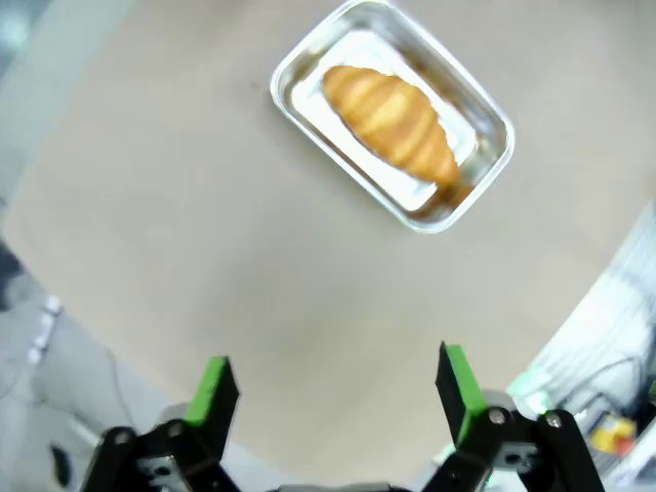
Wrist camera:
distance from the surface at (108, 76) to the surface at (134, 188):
12.2 centimeters
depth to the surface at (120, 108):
30.9 centimeters
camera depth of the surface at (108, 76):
30.0 centimeters
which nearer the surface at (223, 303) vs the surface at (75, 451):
the surface at (223, 303)
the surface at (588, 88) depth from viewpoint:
32.4 centimeters
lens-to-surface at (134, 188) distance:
32.7 centimeters
